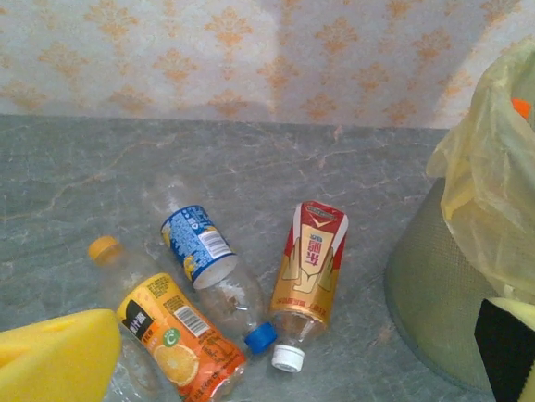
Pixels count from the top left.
For the fingers to line up with the red-and-gold bottle at (310, 270), the hand should shift 1.5 centimetres right.
The end effector points straight at the orange-label bottle at (176, 340) after shifting 10.9 centimetres left and 20.0 centimetres down.
The lateral correction needed for the blue-label bottle at (199, 243) is to the left.
Along where the gripper points, the separation between its tips and the yellowish bag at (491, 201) is 13.0 centimetres.
The remaining forward travel before the fingers are even with the blue-label bottle at (199, 243) is 25.1 centimetres.
Projected onto the approach axis, the distance from the fingertips to the red-and-gold bottle at (310, 270) comes to 23.6 centimetres.
Along the tool axis, the orange-label bottle at (176, 340) sits beyond the tool tip by 16.3 centimetres.
To reach the yellowish bag, the hand has to go right.
